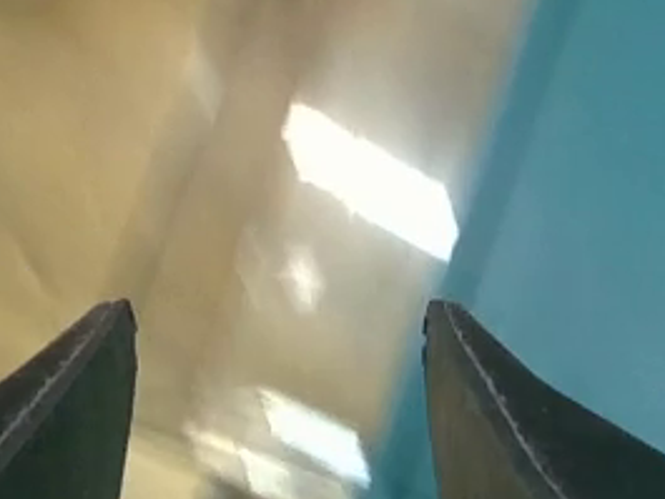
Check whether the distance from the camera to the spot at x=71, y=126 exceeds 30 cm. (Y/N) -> Y.
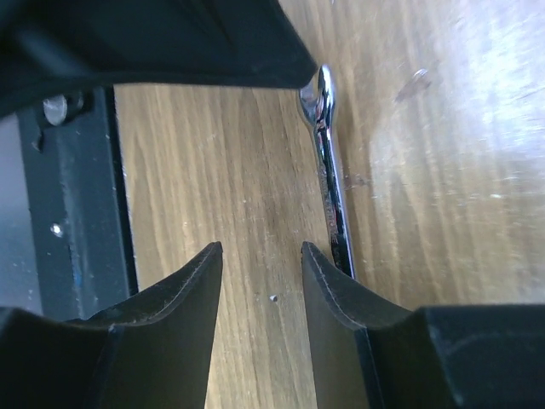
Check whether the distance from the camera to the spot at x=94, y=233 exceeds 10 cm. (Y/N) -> Y.
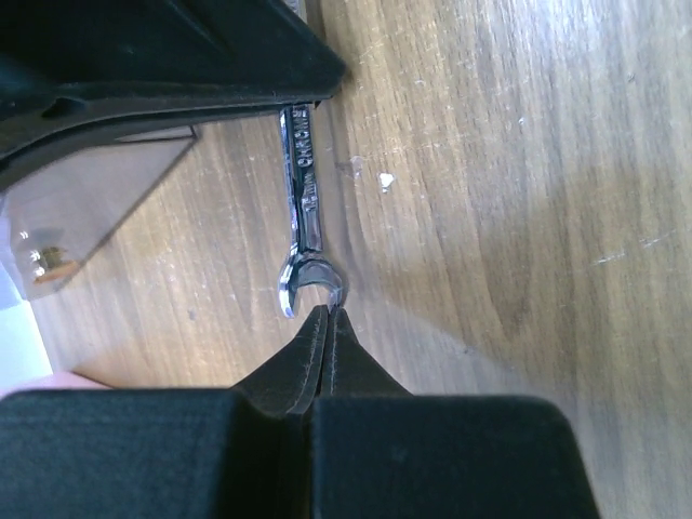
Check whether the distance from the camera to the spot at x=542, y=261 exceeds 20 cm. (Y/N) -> N.
